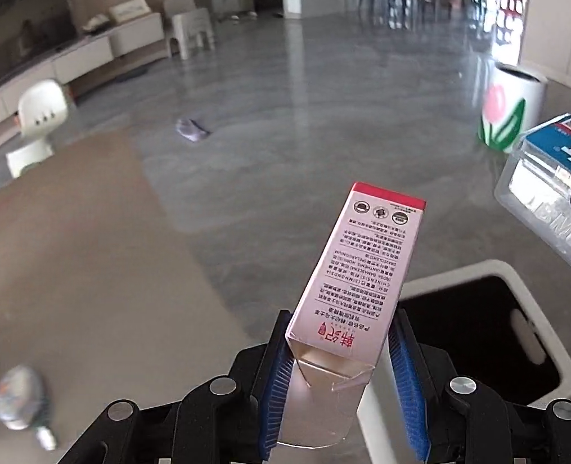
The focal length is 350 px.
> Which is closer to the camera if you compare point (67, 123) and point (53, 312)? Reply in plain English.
Measured from the camera, the closer of point (67, 123) and point (53, 312) is point (53, 312).
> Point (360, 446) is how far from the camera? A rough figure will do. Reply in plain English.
From the lens, point (360, 446) is about 493 mm away.
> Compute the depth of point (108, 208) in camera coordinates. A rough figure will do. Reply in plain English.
Seen from the camera, point (108, 208) lies at a depth of 358 mm.
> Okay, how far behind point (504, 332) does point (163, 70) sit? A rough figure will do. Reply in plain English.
Depth-wise, point (163, 70) exceeds point (504, 332) by 1992 mm.
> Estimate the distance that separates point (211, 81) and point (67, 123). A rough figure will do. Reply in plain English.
A straight line from point (211, 81) to point (67, 123) would be 944 mm long.
